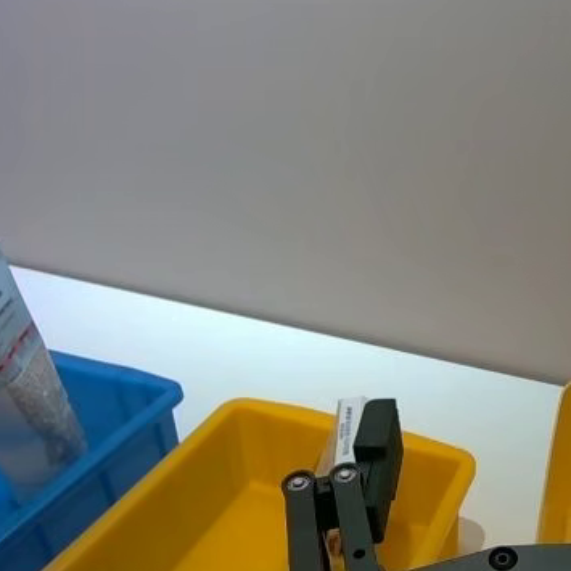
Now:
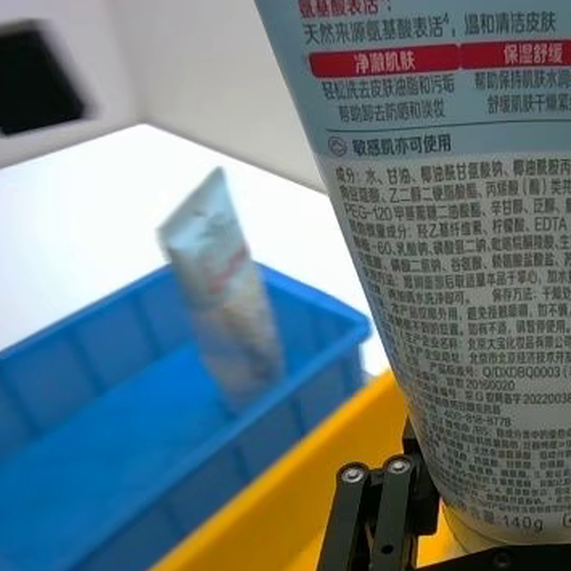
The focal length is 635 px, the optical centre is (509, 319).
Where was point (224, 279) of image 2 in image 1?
[9, 357]
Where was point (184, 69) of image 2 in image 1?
out of view
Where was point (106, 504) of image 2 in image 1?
out of view
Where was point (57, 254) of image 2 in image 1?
out of view
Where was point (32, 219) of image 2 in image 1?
out of view
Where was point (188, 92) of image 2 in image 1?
out of view
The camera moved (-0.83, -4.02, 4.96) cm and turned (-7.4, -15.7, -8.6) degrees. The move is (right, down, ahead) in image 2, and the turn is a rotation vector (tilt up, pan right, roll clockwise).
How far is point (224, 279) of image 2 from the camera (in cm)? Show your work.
Match in image 1: (9, 357)
Lens distortion: too large to triangulate
Depth ≈ 36.7 cm
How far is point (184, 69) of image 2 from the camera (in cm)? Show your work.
Match in image 1: out of view, so can't triangulate
Depth ≈ 70.5 cm
